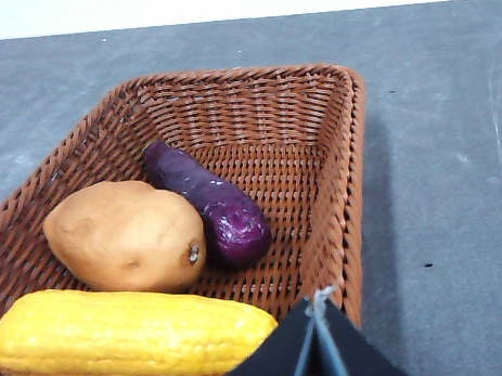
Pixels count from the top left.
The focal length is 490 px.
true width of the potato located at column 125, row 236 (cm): 8
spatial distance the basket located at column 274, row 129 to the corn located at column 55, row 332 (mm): 229
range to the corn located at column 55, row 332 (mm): 206
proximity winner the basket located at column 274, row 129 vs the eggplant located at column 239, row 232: eggplant
